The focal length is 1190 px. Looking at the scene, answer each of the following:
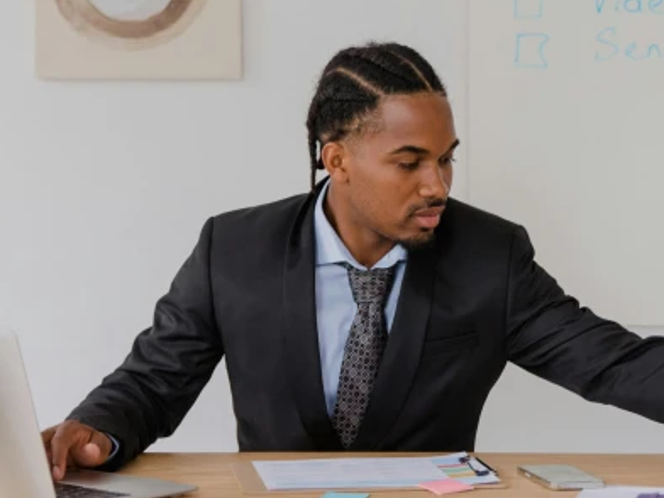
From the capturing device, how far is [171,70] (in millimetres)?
2689

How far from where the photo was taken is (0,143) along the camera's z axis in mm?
2745

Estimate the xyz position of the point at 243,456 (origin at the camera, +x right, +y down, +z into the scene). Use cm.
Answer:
(-12, 29, 167)

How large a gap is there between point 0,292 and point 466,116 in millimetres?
1130

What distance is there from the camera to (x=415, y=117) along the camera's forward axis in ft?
6.40

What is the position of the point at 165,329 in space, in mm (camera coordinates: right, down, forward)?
(-280, 136, 2034)

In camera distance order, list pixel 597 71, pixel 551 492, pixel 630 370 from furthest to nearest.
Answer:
pixel 597 71, pixel 630 370, pixel 551 492

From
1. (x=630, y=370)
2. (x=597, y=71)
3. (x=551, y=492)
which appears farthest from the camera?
(x=597, y=71)

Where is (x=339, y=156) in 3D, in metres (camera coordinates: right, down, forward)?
(0.01, -0.16, 2.07)

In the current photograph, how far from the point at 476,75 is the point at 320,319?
870 millimetres

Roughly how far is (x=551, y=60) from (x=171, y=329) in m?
1.12

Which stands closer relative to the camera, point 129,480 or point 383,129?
point 129,480

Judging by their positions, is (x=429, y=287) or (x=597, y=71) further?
(x=597, y=71)

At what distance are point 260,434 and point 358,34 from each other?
104 centimetres

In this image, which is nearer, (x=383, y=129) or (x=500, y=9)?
(x=383, y=129)

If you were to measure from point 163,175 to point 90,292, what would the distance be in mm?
315

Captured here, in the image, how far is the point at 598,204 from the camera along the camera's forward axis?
104 inches

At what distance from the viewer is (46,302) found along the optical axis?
2761 millimetres

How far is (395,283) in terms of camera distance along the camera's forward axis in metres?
2.01

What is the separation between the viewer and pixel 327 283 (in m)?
2.03

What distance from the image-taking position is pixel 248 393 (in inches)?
79.7

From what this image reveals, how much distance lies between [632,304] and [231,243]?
1.04 meters

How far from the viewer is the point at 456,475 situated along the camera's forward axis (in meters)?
1.51
